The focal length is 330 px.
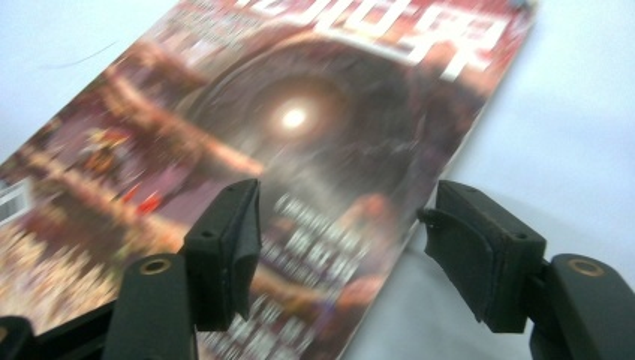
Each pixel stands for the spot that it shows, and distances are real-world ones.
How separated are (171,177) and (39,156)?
0.078m

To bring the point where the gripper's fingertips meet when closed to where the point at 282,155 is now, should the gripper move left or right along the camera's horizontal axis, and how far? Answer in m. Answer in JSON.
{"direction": "left", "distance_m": 0.023}

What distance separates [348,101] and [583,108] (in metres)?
0.092

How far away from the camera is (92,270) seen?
126mm

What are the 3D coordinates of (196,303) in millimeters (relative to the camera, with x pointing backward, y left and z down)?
(-67, 25, 26)

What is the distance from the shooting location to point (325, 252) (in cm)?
11.3

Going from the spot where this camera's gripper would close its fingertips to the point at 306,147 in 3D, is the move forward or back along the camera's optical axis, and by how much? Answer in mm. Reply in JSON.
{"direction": "forward", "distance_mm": 21}

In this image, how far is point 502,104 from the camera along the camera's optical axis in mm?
133

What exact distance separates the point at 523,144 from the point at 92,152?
0.189m

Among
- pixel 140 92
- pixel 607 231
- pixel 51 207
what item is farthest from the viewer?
pixel 140 92

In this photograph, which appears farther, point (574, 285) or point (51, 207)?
point (51, 207)

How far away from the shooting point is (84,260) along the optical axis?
12.9 centimetres

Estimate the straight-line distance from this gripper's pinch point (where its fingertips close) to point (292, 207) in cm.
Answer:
2.1

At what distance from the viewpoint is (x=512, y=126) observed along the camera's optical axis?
0.421 ft

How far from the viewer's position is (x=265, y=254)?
0.382ft

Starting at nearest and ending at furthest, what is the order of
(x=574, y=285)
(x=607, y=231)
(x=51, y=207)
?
(x=574, y=285), (x=607, y=231), (x=51, y=207)

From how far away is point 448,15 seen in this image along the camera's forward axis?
0.494 feet

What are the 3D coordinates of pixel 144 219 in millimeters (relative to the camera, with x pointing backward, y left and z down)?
(-132, 70, 16)

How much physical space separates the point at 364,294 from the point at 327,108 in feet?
0.252

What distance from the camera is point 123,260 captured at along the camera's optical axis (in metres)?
0.126

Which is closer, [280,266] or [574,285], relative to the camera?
[574,285]

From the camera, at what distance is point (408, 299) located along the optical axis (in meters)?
0.108

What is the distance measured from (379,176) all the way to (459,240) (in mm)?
46

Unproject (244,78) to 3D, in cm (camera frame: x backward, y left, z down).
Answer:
(-15.6, 3.5, -4.9)

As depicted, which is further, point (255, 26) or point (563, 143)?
point (255, 26)

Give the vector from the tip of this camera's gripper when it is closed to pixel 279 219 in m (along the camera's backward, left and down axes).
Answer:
(-0.009, 0.023, 0.008)

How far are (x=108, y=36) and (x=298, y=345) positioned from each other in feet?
0.717
